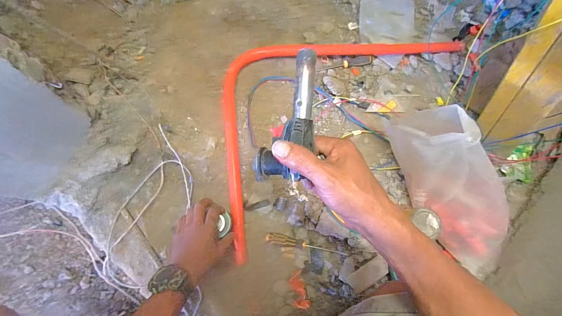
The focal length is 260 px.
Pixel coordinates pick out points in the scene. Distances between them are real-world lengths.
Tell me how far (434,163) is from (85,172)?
82.9cm

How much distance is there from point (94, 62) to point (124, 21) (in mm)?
184

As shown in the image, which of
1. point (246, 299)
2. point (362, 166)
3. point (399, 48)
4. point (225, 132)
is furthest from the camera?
point (399, 48)

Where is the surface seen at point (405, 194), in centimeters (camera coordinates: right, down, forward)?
(36.4, 10.6, 74.8)

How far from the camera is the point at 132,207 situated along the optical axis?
0.65m

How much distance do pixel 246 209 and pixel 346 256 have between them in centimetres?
29.9

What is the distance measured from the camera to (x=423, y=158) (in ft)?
1.99

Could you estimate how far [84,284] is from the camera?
681 millimetres

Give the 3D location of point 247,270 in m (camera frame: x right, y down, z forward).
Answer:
(-0.089, 0.302, 0.689)

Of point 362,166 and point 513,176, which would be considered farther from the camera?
point 513,176

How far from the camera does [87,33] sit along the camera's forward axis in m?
0.83

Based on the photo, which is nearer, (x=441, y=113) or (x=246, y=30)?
(x=441, y=113)

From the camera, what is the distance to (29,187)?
22.14 inches

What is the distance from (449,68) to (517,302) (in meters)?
0.73

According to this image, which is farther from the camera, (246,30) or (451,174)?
(246,30)

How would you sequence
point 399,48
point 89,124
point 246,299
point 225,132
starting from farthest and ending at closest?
point 399,48
point 225,132
point 246,299
point 89,124

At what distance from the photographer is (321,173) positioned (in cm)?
24.9

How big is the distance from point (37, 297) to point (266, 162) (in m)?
0.80

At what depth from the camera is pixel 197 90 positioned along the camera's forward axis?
29.93 inches

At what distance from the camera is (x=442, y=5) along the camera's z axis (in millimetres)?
1012

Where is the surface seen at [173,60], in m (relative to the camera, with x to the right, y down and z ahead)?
(-0.316, -0.287, 0.752)

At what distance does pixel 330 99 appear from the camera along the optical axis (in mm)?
824

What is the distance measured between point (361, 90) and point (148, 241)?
30.10 inches
